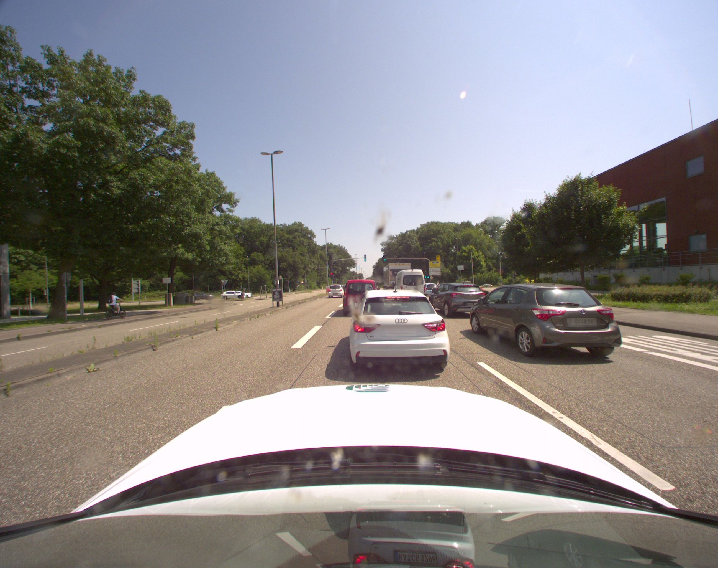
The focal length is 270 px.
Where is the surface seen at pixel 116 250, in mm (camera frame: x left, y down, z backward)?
(16284, -2108, -17699)

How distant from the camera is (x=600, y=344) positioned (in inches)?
198

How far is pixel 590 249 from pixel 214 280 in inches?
3035

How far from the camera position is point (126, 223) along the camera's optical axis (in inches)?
716

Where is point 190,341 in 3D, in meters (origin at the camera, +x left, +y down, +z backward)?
(4.87, 1.63, -7.53)

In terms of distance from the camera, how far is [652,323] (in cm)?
890

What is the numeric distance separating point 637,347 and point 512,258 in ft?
64.0

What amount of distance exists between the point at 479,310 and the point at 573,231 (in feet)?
46.7

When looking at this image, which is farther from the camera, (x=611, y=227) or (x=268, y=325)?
(x=611, y=227)

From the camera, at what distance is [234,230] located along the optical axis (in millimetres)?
37430

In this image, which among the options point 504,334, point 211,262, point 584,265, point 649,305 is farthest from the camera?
point 211,262

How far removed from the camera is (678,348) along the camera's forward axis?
6.08 metres

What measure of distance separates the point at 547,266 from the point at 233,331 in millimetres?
20744

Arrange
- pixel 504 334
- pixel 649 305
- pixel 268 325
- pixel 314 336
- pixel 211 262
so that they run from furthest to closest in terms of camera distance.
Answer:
1. pixel 211 262
2. pixel 649 305
3. pixel 268 325
4. pixel 314 336
5. pixel 504 334

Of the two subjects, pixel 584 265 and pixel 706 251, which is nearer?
pixel 584 265

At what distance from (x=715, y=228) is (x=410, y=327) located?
29511mm

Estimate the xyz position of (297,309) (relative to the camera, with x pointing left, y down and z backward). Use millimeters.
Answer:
(4284, 1697, -17406)

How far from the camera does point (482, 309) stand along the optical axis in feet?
24.8

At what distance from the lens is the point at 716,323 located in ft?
27.0

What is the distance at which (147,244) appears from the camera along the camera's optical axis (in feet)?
67.2

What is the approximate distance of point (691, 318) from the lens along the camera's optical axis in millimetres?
9177

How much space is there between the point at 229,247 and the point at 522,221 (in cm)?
3707

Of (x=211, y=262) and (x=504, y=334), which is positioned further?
(x=211, y=262)
